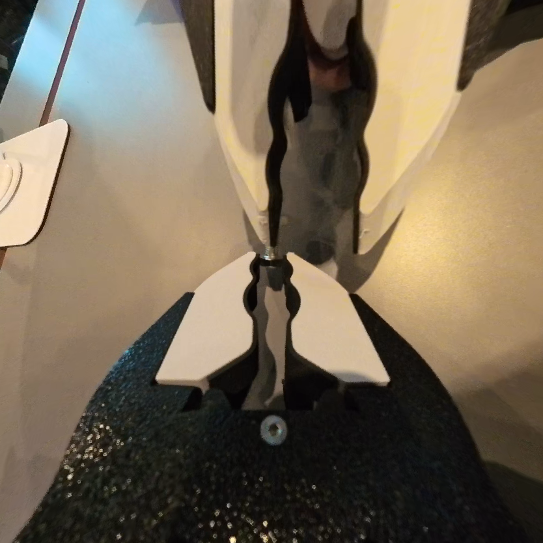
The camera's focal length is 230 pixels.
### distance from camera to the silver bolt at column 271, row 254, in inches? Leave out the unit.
4.8

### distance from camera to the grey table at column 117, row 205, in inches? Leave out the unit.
8.7

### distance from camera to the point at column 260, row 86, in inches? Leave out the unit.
3.1

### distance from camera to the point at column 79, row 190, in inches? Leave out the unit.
9.9

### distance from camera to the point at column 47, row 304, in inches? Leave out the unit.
8.9

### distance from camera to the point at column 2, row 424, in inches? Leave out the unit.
8.3

